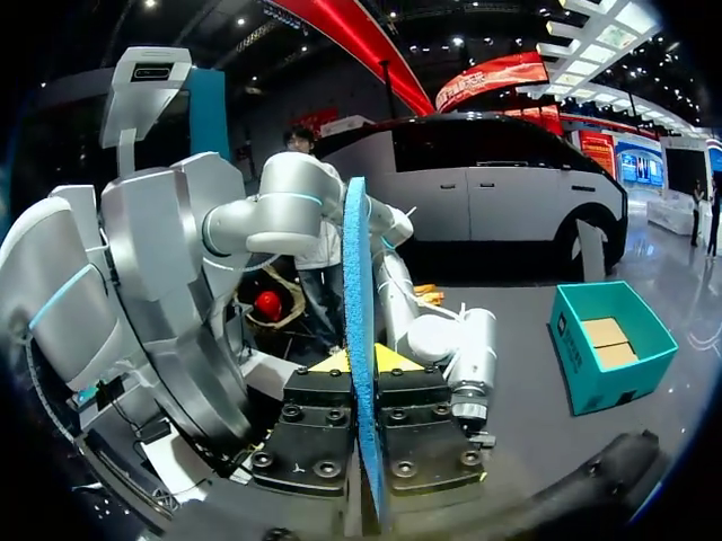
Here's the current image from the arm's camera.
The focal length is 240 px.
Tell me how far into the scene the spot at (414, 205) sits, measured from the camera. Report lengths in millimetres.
Around 2553 millimetres.
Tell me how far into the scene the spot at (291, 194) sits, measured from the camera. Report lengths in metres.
It's about 0.381 metres away.
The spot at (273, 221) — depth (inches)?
It's roughly 15.1 inches from the lens.
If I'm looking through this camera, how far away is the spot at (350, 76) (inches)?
Maybe 193.0 inches.
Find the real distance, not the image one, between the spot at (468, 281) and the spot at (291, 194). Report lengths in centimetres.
approx 239.4 centimetres
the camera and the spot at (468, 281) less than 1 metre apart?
no
